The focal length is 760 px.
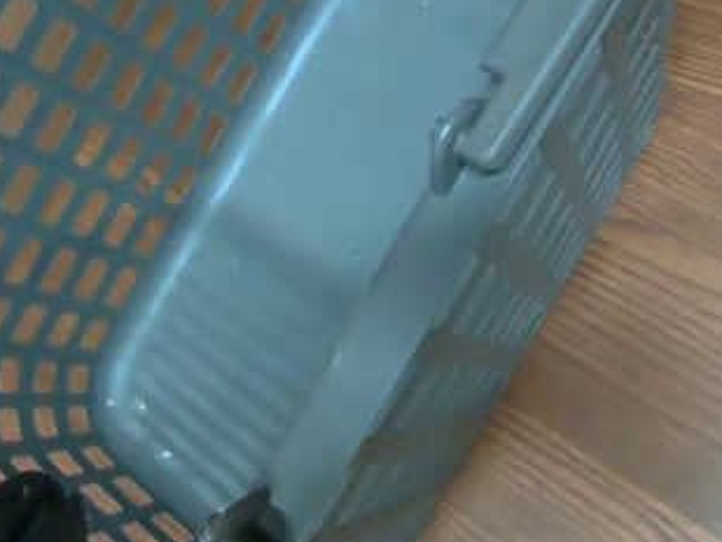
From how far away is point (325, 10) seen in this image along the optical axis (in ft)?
1.568

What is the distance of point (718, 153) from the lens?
1.287ft

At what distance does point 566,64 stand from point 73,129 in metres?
0.325

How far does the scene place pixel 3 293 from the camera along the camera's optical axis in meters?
0.425

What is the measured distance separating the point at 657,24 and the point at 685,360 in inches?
7.60

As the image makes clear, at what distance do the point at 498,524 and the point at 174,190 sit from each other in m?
0.273

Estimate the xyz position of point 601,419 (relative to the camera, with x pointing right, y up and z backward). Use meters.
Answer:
(0.128, -0.079, -0.395)

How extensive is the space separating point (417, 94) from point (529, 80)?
1.021ft

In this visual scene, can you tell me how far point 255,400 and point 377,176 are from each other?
15.1 cm

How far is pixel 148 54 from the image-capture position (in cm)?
41.6

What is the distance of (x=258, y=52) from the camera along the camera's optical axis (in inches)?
18.46

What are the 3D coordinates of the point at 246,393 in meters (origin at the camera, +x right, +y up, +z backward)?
(-0.067, -0.073, -0.464)

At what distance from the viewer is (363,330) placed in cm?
16.0

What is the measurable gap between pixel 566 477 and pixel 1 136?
13.08 inches

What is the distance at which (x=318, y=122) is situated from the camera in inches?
18.67

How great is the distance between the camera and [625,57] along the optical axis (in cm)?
23.8

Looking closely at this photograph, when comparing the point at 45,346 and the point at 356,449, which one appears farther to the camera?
the point at 45,346

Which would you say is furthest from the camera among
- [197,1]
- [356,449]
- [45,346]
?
[45,346]

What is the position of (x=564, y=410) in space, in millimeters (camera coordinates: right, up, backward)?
(111, -75, -404)

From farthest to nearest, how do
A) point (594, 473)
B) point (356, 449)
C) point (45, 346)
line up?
point (45, 346)
point (594, 473)
point (356, 449)

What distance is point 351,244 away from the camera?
1.485ft

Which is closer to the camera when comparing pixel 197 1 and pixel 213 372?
pixel 197 1

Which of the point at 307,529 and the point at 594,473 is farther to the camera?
the point at 594,473
